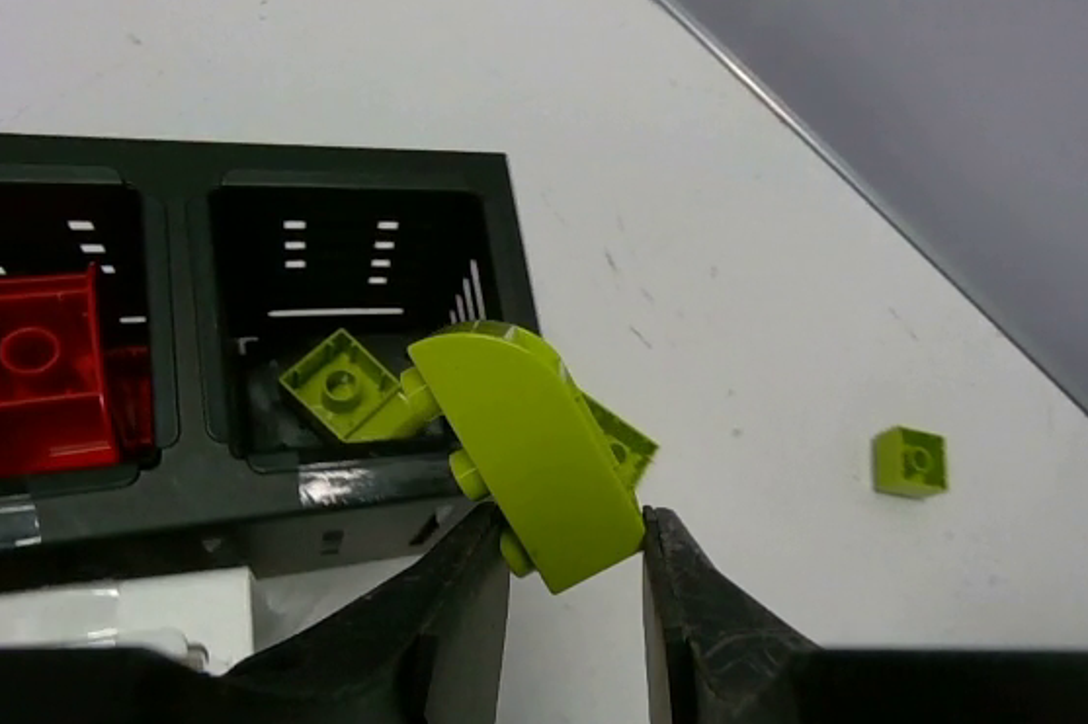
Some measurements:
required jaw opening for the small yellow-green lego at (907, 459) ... 4 cm
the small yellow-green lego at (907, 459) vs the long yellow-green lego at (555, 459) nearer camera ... The long yellow-green lego
